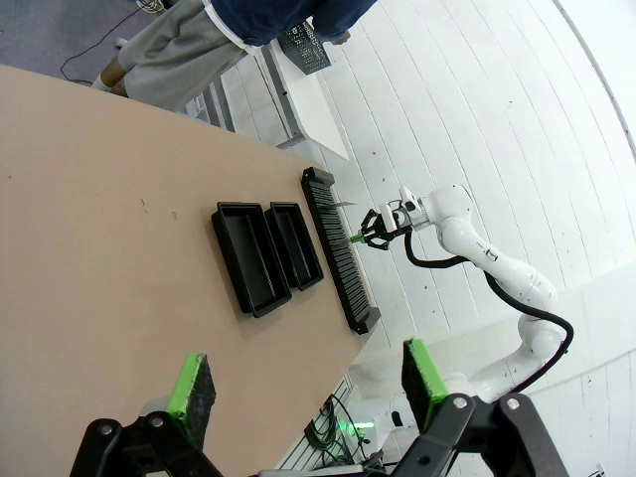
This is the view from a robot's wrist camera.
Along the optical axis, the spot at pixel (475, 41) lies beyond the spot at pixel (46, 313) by sixty-two inches.
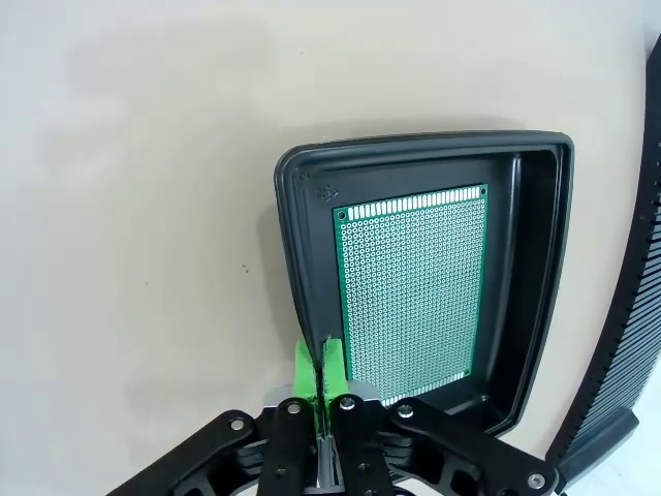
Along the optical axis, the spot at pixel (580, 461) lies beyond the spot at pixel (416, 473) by nine inches.
